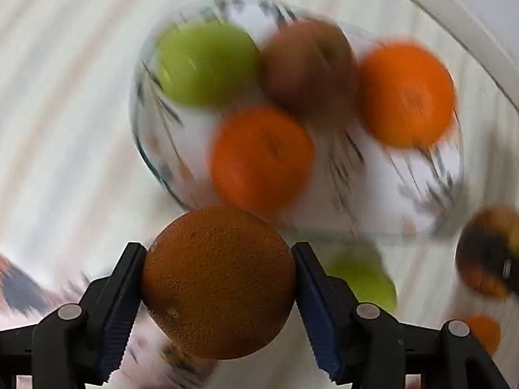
**Question:** Would the floral oval plate at [367, 188] get closer to the centre if the camera's view shifted left? Answer in JSON.
**Answer:** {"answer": "no"}

**Question:** Which appears later when sweeping across the photo from right to left, the small orange at [405, 97] or the green apple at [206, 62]? Answer in JSON.
**Answer:** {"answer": "the green apple"}

**Question:** If one person said the small orange at [405, 97] is left of the green apple and another said the green apple is left of the small orange at [405, 97], which claim would be wrong, the first claim or the second claim? Answer in JSON.
**Answer:** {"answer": "the first claim"}

